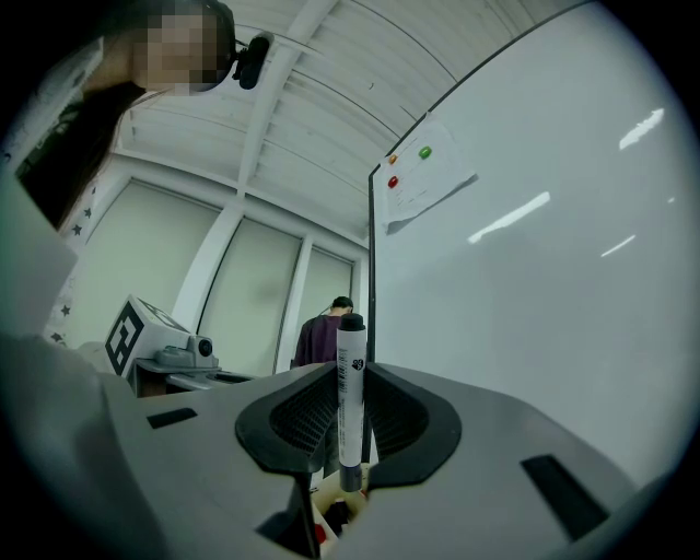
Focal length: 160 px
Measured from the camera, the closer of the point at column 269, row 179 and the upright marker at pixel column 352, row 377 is the upright marker at pixel column 352, row 377.
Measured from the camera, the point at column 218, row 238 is 1.46 m away.
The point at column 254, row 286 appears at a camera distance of 1.67 m.
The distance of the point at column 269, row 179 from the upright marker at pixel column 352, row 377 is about 2.31 m.
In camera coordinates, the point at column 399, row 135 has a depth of 1.27 m.
